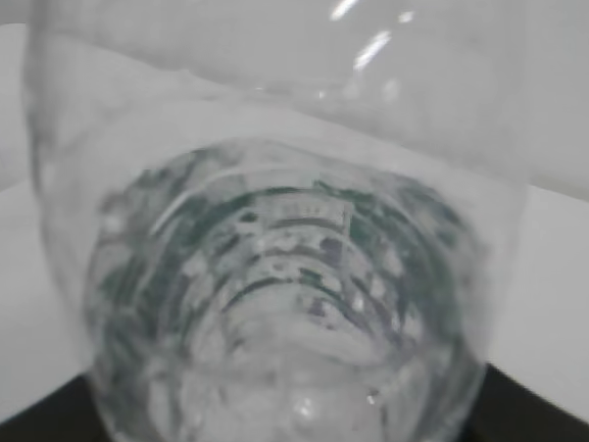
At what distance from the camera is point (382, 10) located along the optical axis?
1.506 ft

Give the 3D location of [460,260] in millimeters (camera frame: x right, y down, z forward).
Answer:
(113, 27, 345)

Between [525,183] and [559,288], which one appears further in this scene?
[525,183]

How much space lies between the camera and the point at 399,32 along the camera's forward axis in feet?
1.510

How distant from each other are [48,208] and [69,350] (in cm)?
14.5

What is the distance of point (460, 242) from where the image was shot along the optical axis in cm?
36.0

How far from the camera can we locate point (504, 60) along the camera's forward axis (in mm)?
420

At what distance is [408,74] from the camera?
473mm

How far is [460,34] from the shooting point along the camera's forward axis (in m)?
0.430

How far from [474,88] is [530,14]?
0.073 metres

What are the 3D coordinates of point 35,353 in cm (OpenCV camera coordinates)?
(-14.0, 7.1, 27.4)

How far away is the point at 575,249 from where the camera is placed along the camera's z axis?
0.360 meters

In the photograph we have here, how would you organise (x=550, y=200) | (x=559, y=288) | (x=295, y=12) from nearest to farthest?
1. (x=559, y=288)
2. (x=550, y=200)
3. (x=295, y=12)

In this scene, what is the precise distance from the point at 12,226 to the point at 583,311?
0.387 metres

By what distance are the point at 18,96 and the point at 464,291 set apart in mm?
517

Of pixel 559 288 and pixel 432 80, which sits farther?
pixel 432 80

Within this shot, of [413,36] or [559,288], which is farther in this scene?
[413,36]

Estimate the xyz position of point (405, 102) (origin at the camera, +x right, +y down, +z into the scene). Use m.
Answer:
(0.108, -0.115, 0.483)

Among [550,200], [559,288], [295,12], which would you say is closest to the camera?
[559,288]

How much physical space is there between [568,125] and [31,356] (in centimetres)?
42.2

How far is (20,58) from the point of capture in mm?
663

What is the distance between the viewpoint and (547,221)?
1.276 ft

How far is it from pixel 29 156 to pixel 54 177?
0.210 ft
